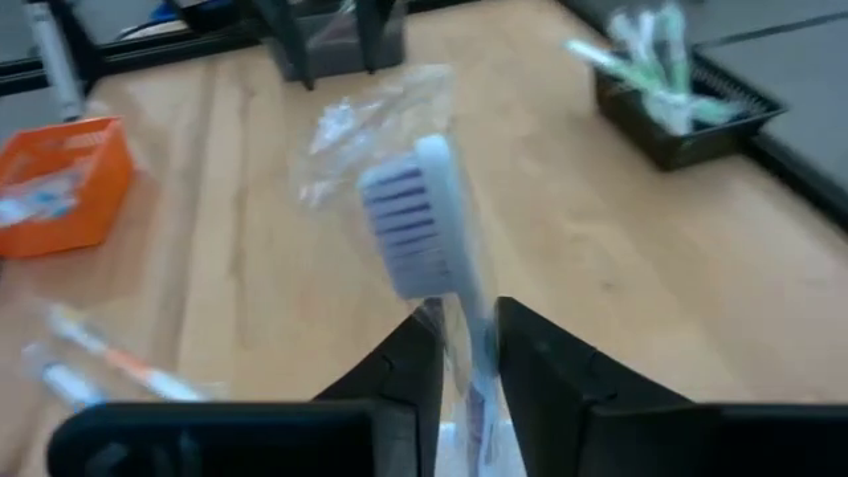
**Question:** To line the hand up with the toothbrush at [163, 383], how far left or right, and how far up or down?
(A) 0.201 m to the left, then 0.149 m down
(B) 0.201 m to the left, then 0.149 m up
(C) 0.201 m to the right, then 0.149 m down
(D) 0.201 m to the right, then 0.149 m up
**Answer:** A

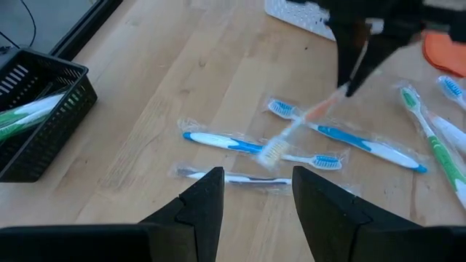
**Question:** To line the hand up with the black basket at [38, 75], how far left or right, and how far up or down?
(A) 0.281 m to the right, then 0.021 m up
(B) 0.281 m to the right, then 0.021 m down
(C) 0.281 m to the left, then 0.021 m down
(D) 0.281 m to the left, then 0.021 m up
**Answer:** D

